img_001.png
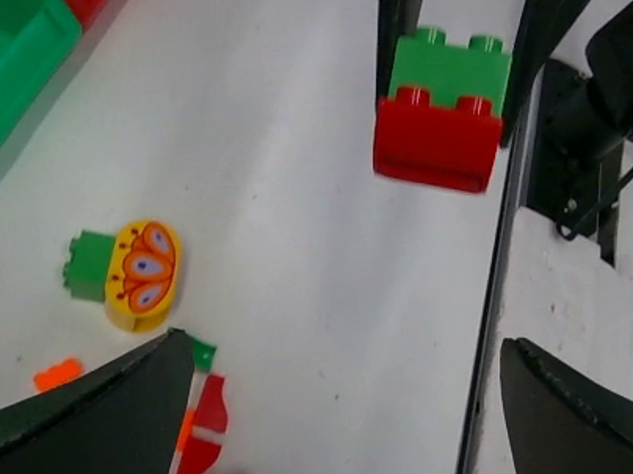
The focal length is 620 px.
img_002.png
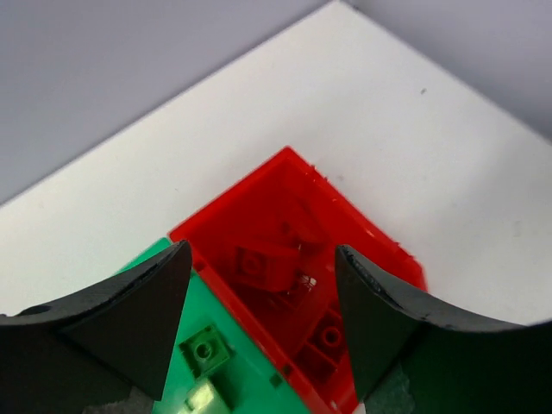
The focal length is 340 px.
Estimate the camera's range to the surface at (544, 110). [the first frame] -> Approximately 58.8 cm.
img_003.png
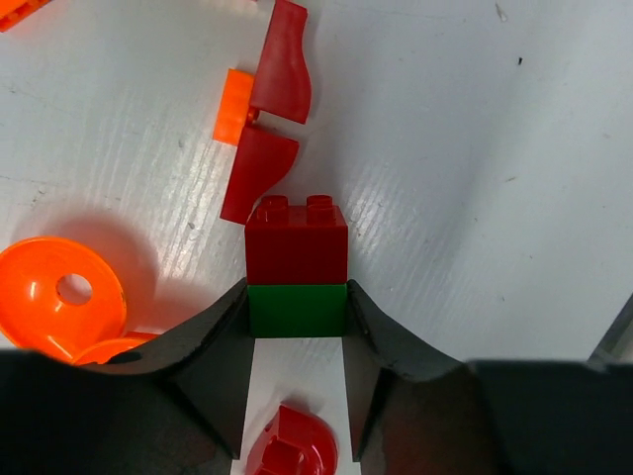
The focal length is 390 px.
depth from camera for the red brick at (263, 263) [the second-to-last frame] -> Approximately 27.0 cm.
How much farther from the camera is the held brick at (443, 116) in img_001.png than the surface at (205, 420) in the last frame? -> 7.8 cm.
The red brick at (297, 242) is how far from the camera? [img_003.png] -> Approximately 12.1 cm.
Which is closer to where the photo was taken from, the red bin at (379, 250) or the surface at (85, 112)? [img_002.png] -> The red bin at (379, 250).
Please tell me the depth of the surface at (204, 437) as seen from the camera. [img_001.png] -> Approximately 36.7 cm.
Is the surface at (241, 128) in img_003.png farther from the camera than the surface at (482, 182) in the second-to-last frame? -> No.
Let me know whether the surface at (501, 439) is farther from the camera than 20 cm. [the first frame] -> Yes.
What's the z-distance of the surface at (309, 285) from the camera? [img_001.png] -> Approximately 43.6 cm.
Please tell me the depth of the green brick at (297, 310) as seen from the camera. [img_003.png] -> Approximately 12.7 cm.
